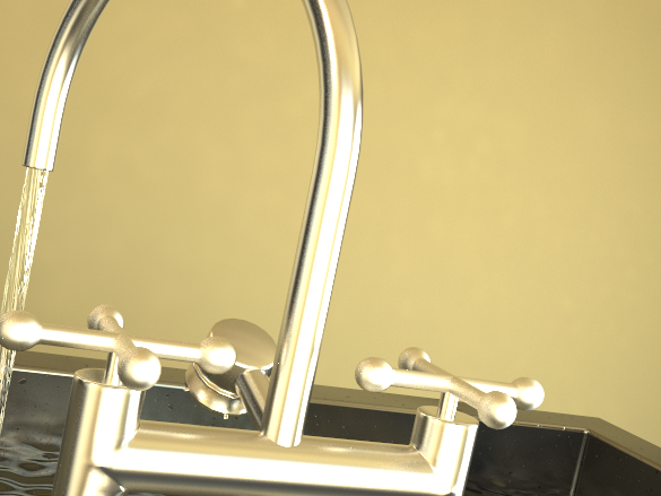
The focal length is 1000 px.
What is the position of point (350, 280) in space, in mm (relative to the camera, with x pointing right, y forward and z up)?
(83, 4102, -134)

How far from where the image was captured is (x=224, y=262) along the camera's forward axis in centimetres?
390

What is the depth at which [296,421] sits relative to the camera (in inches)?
17.5

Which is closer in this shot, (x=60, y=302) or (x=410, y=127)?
(x=60, y=302)

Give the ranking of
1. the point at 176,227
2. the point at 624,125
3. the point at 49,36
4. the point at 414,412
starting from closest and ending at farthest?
the point at 414,412, the point at 49,36, the point at 176,227, the point at 624,125

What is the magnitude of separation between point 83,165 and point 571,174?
2.11 meters

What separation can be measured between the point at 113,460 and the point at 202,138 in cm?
345

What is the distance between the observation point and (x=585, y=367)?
459 cm

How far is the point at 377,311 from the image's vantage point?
4.17 m

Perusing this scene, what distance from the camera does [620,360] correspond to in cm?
466

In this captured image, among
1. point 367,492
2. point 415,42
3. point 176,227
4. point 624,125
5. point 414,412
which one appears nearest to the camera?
point 367,492

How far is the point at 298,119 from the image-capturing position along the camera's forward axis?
392 cm

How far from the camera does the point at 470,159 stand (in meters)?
4.23

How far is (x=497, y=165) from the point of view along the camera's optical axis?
4279 millimetres

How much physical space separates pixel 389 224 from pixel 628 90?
4.22ft

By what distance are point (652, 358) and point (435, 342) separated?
116 centimetres

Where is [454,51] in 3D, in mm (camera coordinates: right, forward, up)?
(512, 4128, 810)

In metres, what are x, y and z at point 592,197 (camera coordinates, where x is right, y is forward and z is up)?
(1.17, 4.48, 0.23)

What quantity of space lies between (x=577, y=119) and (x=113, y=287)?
212 cm

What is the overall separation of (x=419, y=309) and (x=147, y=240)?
1.20 m

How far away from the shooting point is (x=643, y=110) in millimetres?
4511

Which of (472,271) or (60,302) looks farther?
(472,271)
